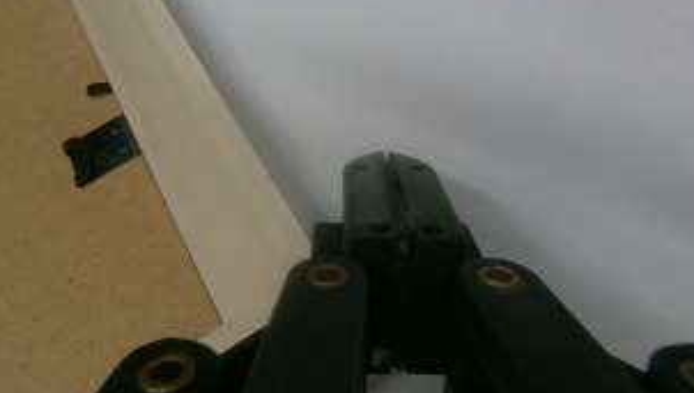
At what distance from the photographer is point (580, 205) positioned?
120mm

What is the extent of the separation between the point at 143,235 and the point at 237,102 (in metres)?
0.045

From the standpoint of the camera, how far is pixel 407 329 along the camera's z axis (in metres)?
0.081

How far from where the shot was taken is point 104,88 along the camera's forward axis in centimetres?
16.0

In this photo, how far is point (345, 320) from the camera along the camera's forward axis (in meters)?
0.065

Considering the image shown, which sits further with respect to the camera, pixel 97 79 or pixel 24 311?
pixel 97 79

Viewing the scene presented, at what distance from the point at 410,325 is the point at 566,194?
0.063 m

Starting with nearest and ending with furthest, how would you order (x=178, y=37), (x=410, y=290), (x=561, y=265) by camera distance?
(x=410, y=290), (x=561, y=265), (x=178, y=37)

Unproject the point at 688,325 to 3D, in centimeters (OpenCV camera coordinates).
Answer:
(7.1, 2.7, 10.7)

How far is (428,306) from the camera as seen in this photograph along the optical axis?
3.15 inches

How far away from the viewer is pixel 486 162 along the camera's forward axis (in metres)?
0.127

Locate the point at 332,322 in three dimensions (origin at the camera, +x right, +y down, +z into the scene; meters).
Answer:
(-0.002, 0.016, 0.064)

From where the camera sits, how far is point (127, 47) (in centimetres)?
16.2

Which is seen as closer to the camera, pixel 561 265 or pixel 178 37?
pixel 561 265

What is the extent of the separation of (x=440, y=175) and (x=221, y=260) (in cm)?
5.7

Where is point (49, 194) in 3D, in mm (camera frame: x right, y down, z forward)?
(-86, -1, 142)

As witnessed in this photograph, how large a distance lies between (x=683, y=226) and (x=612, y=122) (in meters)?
0.030

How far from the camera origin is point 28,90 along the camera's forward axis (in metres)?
0.164

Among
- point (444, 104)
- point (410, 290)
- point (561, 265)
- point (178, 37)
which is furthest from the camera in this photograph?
point (178, 37)

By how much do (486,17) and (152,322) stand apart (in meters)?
0.122

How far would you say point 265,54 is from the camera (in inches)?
5.94

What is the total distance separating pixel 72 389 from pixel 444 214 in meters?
0.085

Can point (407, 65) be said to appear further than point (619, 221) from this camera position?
Yes
